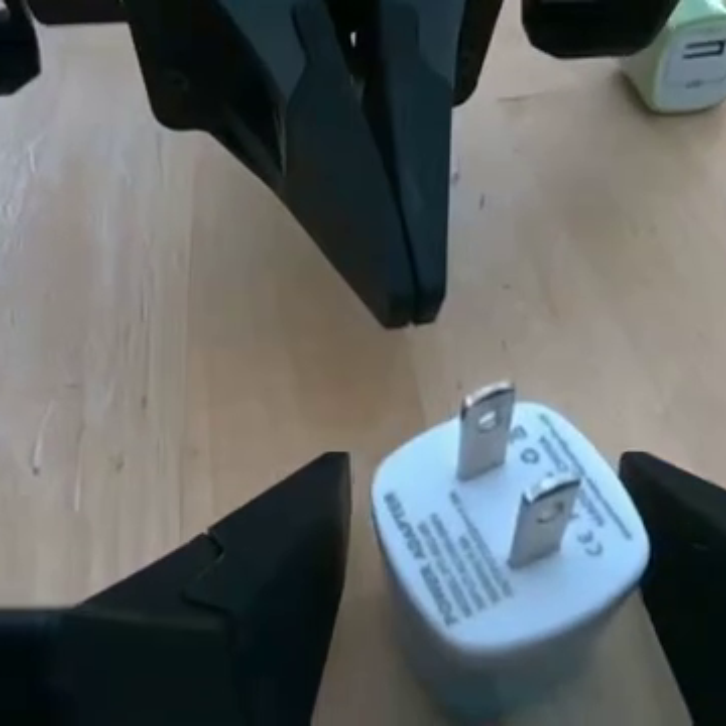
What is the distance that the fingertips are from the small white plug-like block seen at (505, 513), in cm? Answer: 2.9 centimeters
